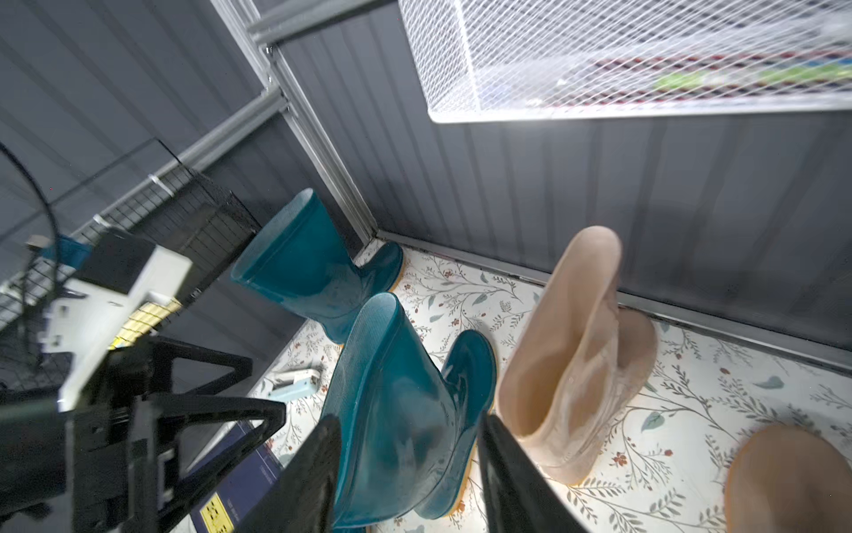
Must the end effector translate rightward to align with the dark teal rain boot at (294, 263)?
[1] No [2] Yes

1

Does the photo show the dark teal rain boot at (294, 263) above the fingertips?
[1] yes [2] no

1

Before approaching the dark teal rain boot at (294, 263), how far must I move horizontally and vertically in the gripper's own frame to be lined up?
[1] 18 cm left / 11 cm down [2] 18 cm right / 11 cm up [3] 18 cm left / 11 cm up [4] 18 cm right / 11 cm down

1

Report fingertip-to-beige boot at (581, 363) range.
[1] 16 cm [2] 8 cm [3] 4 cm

1

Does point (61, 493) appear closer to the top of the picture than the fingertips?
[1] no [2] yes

1

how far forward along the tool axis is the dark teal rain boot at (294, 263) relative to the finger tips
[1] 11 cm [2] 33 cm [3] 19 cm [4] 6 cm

2

